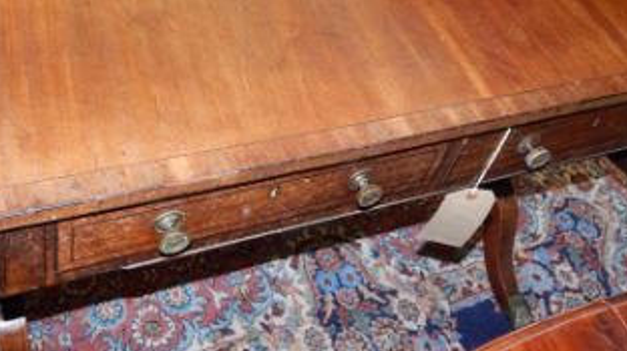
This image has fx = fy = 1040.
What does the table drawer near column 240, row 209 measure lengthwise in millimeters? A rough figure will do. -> 387
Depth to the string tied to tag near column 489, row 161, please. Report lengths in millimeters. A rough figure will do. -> 1170
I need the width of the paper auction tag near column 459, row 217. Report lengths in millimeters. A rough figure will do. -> 62
